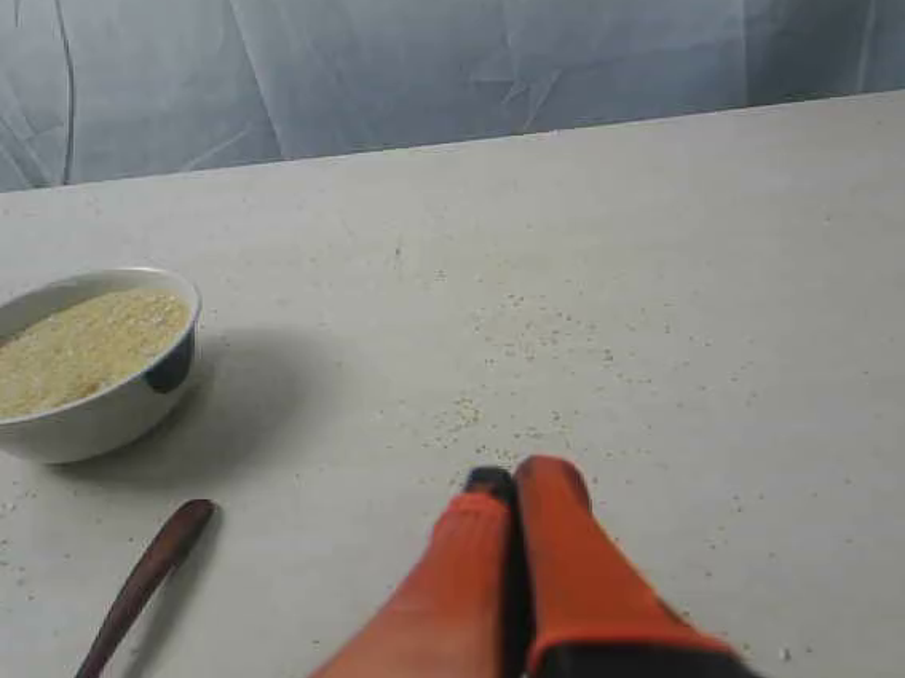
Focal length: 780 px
**Would shifting the gripper to the left, as the camera sees it, shrink its sideways misalignment with the spoon handle at (x=138, y=595)?**
Yes

**Turn this picture through a half turn: is the spoon handle at (x=138, y=595) then on the right or left of it?**
Right

